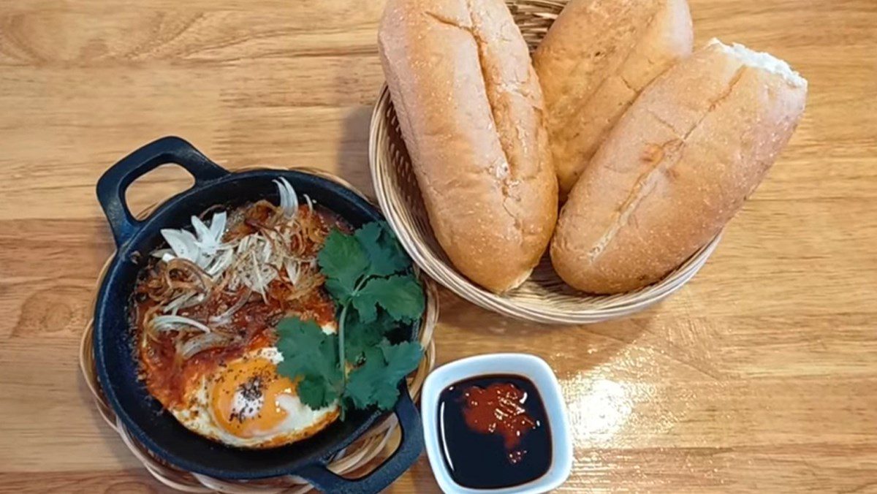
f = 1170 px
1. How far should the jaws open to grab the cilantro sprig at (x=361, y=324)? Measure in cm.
7.5 centimetres
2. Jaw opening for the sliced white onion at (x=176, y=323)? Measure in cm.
0.7 centimetres
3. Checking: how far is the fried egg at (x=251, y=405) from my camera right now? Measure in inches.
24.5 inches
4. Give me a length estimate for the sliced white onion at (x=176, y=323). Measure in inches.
1.3 inches
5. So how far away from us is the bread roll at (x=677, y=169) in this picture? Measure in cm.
62.6 centimetres
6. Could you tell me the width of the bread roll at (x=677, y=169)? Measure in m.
0.079 metres
